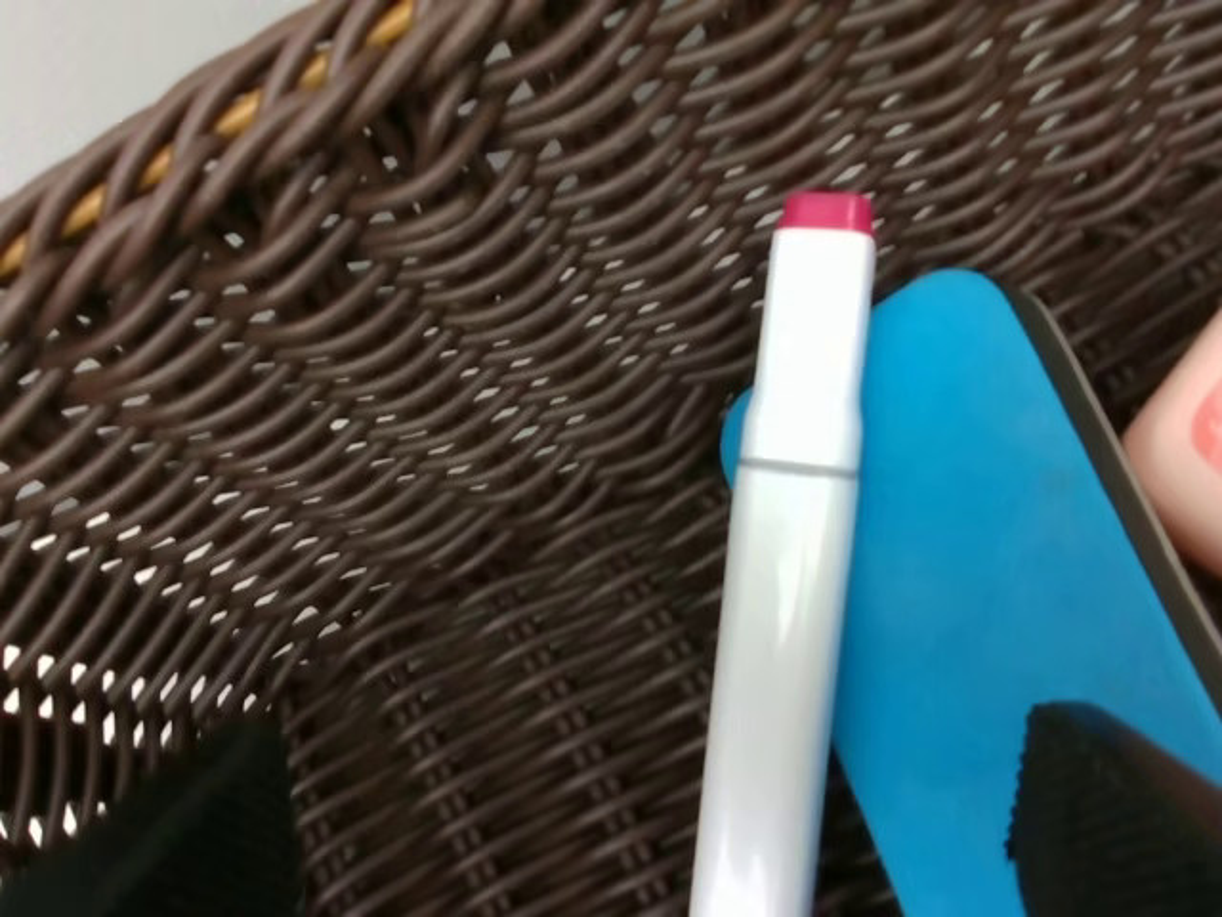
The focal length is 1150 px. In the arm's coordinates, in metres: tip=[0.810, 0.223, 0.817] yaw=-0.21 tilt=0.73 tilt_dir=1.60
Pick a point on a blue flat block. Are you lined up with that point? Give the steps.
Blue flat block: pixel (974, 575)
Going straight down, the gripper lands at: (691, 759)
Error right in the picture ≈ 0.037 m
Error up in the picture ≈ 0.022 m
Picture right, in the arm's axes = (cos(yaw), sin(yaw)) = (cos(-0.21), sin(-0.21)) = (0.978, -0.208)
Picture up, in the arm's axes = (-sin(yaw), cos(yaw)) = (0.208, 0.978)
Move = error right × picture right + error up × picture up = 0.037 × (0.978, -0.208) + 0.022 × (0.208, 0.978) = (0.041, 0.014) m
New position = tip + move = (0.810, 0.223) + (0.041, 0.014) = (0.851, 0.237) m
Length of the move = √(0.041² + 0.014²) = 0.043 m
Lined up (within 0.02 m)? 0.043 ≥ 0.02, so no
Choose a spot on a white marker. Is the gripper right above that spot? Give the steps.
White marker: pixel (793, 575)
Going straight down, the gripper lands at: (691, 759)
Error right in the picture ≈ 0.015 m
Error up in the picture ≈ 0.023 m
Picture right, in the arm's axes = (cos(yaw), sin(yaw)) = (cos(-0.21), sin(-0.21)) = (0.978, -0.208)
Picture up, in the arm's axes = (-sin(yaw), cos(yaw)) = (0.208, 0.978)
Move = error right × picture right + error up × picture up = 0.015 × (0.978, -0.208) + 0.023 × (0.208, 0.978) = (0.019, 0.019) m
New position = tip + move = (0.810, 0.223) + (0.019, 0.019) = (0.829, 0.242) m
Length of the move = √(0.019² + 0.019²) = 0.027 m
Lined up (within 0.02 m)? 0.027 ≥ 0.02, so no
